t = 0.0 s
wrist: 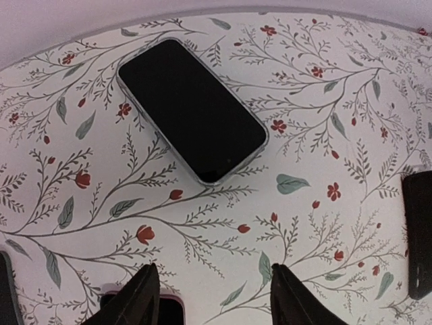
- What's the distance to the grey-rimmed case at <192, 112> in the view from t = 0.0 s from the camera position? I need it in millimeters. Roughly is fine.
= 192
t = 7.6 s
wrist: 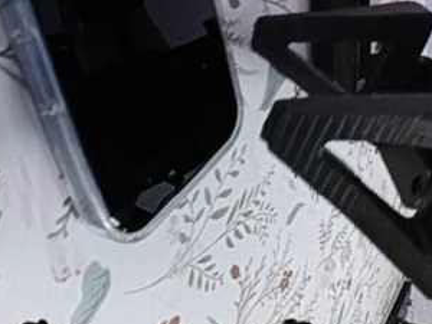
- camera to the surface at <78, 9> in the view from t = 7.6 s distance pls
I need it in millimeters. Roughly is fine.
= 109
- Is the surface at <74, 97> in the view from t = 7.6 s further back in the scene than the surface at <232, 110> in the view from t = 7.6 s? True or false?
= false
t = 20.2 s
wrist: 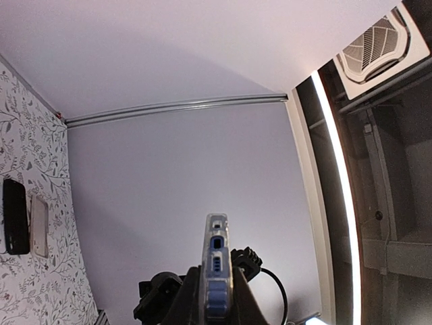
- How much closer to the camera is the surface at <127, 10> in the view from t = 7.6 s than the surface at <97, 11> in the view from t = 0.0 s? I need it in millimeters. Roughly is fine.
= 94
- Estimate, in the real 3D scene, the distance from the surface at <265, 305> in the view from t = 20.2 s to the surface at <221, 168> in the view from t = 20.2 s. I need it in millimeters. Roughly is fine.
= 613
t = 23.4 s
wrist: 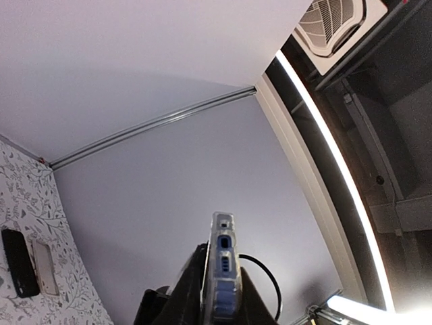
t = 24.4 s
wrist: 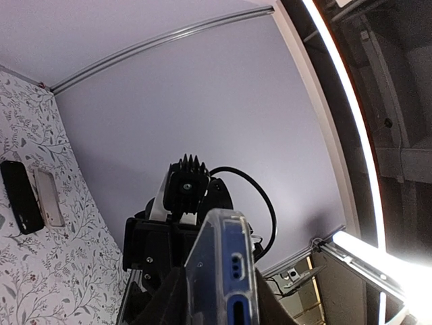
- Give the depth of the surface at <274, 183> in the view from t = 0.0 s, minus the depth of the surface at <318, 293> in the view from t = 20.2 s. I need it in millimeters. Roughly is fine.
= -683
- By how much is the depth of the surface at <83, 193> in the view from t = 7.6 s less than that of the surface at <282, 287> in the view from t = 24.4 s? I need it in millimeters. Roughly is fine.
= 713
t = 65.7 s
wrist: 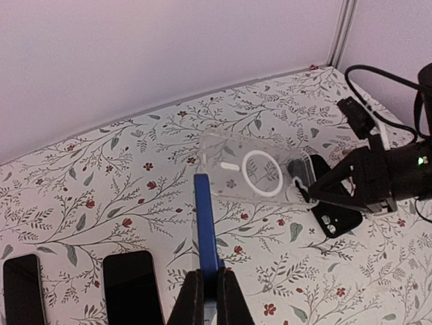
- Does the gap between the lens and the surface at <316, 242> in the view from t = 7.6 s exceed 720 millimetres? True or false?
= false
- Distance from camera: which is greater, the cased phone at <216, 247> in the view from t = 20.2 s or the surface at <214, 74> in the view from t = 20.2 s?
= surface at <214, 74> in the view from t = 20.2 s
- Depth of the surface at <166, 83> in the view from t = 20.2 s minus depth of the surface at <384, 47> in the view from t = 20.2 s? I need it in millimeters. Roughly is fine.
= -614
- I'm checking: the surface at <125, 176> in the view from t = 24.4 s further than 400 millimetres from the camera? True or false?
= true
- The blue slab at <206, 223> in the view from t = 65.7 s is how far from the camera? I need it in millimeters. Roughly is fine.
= 106
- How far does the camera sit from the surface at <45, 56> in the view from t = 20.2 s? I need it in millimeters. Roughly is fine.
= 400
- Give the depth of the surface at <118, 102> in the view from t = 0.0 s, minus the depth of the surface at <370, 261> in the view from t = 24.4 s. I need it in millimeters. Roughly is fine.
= -379
